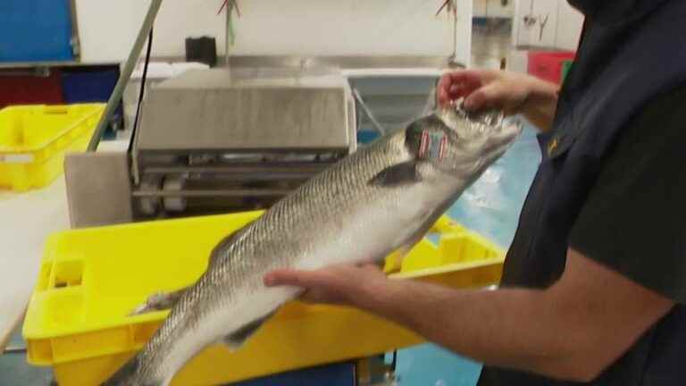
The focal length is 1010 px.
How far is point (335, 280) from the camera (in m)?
1.804
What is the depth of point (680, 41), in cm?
158.1
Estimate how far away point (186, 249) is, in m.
2.253
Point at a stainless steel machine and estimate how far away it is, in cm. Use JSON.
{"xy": [218, 146], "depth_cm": 230.7}
